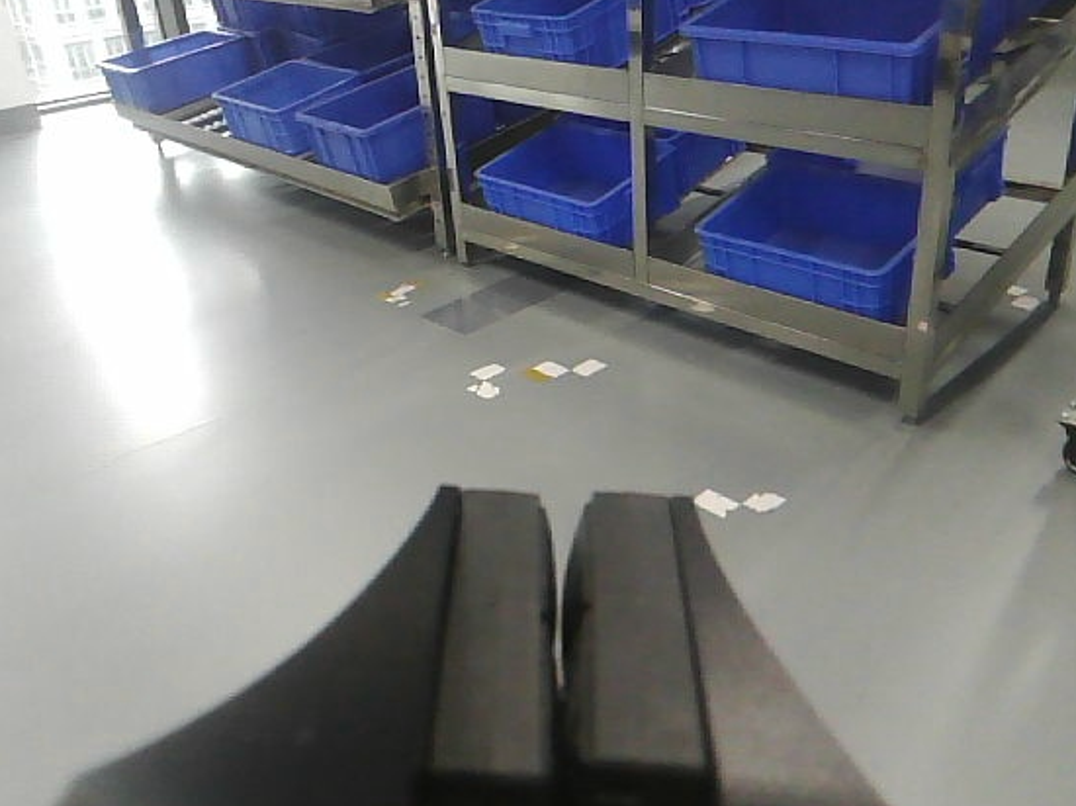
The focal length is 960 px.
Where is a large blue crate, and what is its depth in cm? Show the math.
Location: (159, 77)
Edges: (114, 93), (253, 47)
Size in pixels = sqrt((253 - 114)**2 + (93 - 47)**2) = 146 px
True size ~ 50.7 cm
Distance from the camera = focal length * true size / size in pixels = 960 * 50.7 / 146 = 333.4 cm
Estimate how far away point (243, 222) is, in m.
2.95
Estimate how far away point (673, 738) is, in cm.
7.7
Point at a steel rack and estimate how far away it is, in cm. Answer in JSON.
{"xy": [934, 139], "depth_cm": 151.0}
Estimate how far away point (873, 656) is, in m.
1.26
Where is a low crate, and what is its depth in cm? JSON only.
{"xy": [572, 32], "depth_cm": 198.5}
